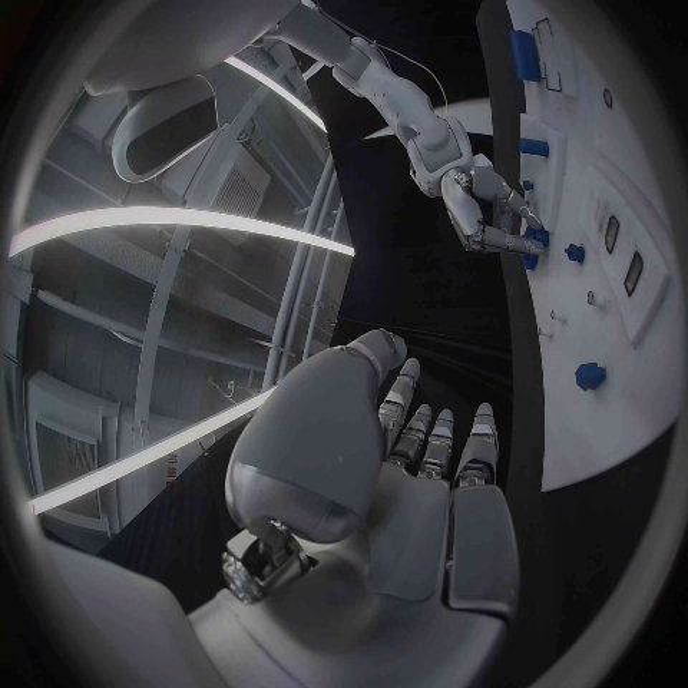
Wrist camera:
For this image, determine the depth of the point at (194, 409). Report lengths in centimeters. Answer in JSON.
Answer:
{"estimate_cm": 195.9}
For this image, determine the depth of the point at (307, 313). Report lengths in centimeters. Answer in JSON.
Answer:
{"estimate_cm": 250.9}
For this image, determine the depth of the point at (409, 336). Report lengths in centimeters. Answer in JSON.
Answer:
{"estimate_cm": 119.6}
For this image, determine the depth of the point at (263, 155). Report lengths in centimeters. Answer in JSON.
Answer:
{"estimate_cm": 210.8}
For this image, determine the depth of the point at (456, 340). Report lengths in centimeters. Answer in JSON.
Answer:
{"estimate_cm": 105.0}
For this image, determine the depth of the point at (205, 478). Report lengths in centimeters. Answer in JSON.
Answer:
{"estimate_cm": 66.4}
